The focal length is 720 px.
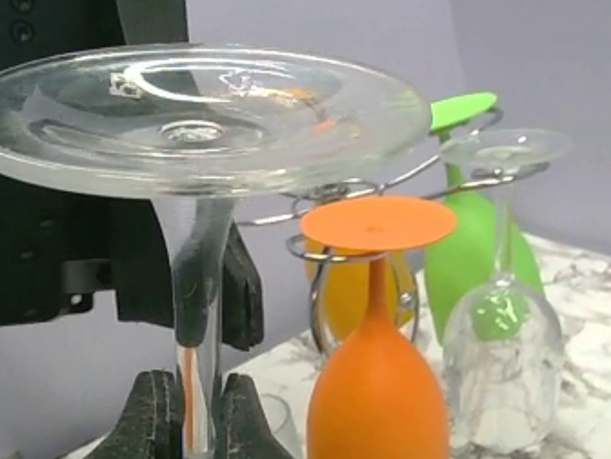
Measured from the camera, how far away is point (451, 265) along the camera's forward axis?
0.507 metres

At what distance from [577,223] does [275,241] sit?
39.2cm

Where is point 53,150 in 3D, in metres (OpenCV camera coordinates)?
(-0.038, -0.012, 0.105)

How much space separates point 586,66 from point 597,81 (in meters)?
0.021

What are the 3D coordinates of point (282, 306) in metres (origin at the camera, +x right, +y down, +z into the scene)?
(-0.032, 0.105, 0.962)

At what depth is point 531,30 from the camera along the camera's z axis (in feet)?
2.950

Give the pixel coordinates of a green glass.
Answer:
(473, 246)

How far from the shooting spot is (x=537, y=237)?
3.337 feet

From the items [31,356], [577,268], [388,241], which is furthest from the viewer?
[577,268]

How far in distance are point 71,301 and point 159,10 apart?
8.0cm

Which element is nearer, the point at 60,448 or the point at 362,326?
the point at 362,326

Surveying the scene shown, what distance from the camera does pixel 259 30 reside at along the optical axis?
0.861 m

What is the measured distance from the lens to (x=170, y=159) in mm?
109

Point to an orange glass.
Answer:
[375,405]

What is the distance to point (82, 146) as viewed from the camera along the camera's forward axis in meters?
0.109

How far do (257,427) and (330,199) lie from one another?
353 mm

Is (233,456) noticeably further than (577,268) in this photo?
No

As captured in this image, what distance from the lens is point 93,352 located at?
83.9 centimetres

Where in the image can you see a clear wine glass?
[190, 112]

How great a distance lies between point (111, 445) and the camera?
0.319ft
